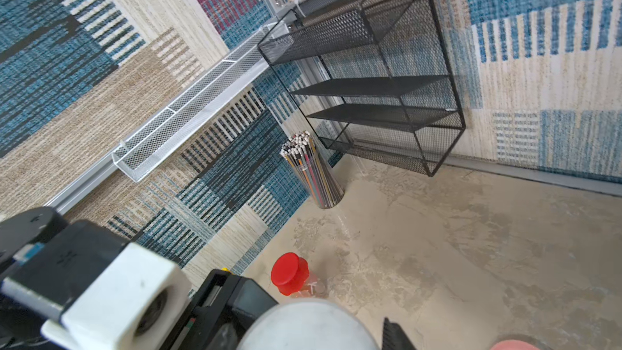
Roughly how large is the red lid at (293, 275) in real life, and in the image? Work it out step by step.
True size ≈ 7.0 cm
Edge pixels: (273, 264), (304, 282)
Size in pixels = √((304 - 273)² + (282 - 264)²) = 36 px
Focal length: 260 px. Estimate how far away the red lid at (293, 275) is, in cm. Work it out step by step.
Distance = focal length × true size / size in pixels = 260 × 7.0 / 36 = 50.6 cm
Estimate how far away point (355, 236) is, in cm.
59.3
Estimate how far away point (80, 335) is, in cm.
8.3
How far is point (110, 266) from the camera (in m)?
0.093
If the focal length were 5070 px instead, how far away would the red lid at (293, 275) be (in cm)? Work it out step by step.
Distance = focal length × true size / size in pixels = 5070 × 7.0 / 36 = 985.8 cm
